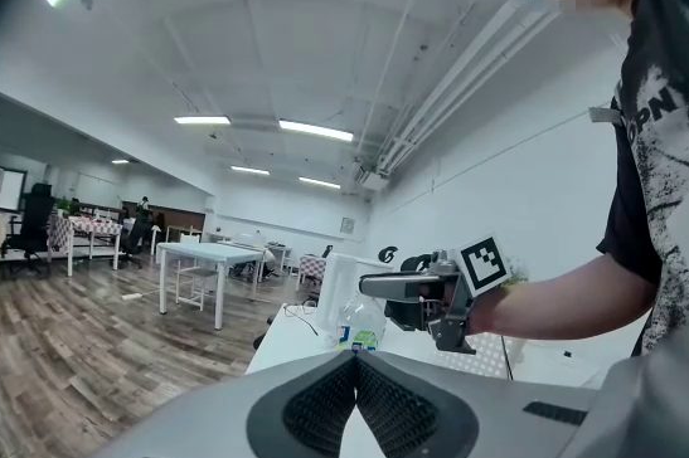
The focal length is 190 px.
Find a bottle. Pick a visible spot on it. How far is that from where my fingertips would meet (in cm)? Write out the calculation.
Where the fingertips would meet: pixel (367, 344), depth ≈ 11.0 cm
Bottle: pixel (360, 318), depth ≈ 23.5 cm
Ahead = object depth - fingertip depth = 23.5 - 11.0 = 12.5 cm
Right of the fingertips ≈ 0.1 cm
Down from the fingertips ≈ 2.5 cm
Total distance = sqrt(ahead^2 + right^2 + down^2) = sqrt(12.5^2 + 0.1^2 + 2.5^2) = 12.7 cm
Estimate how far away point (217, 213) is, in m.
5.46
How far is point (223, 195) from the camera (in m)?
5.42
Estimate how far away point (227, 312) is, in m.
2.11
